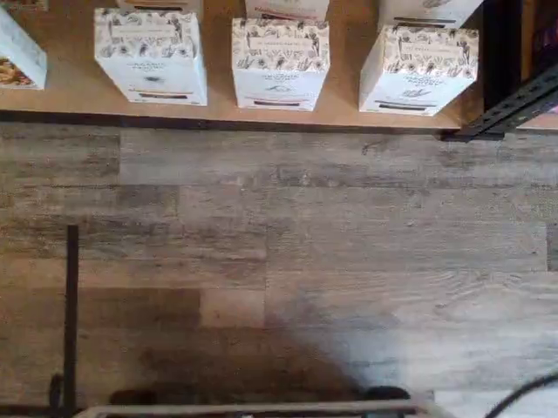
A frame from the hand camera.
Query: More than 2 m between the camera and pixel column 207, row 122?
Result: No.
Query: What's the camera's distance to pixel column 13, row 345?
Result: About 0.851 m.
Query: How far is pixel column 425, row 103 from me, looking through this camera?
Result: About 0.773 m.
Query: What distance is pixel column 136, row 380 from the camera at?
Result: About 0.854 m.
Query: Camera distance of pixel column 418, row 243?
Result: About 0.900 m.
